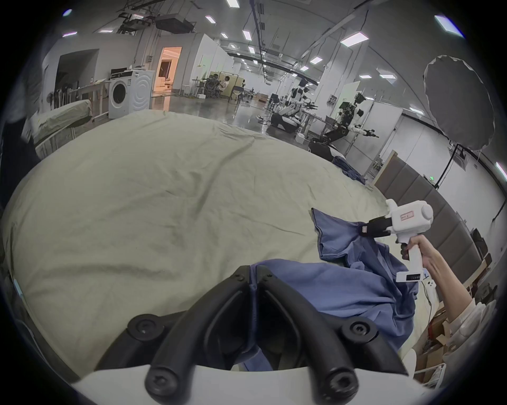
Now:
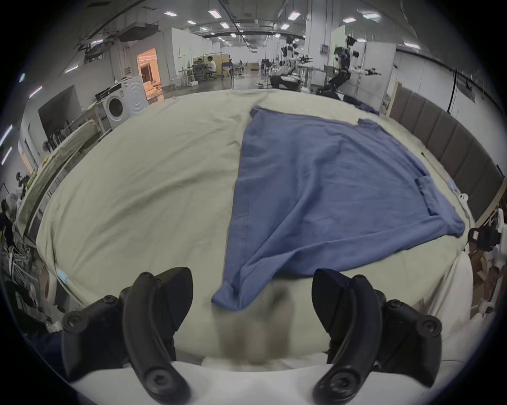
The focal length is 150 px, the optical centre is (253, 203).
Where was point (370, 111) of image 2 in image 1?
[356, 179]
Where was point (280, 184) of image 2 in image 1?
hidden
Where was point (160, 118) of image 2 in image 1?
[133, 139]
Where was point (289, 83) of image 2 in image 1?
[288, 125]
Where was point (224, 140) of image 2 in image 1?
[165, 214]
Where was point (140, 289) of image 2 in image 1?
on the gripper
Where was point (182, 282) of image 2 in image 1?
on the gripper
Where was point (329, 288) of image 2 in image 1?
on the gripper
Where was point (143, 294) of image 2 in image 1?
on the gripper
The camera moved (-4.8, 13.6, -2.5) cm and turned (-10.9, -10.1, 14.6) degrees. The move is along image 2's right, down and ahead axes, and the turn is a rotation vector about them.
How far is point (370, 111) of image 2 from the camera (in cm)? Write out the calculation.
In image 1: (356, 179)
Lens distortion: too large to triangulate
Depth by eye ≈ 73.7 cm
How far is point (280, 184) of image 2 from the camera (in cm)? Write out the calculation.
In image 1: hidden, so can't triangulate
Depth by eye ≈ 20.5 cm
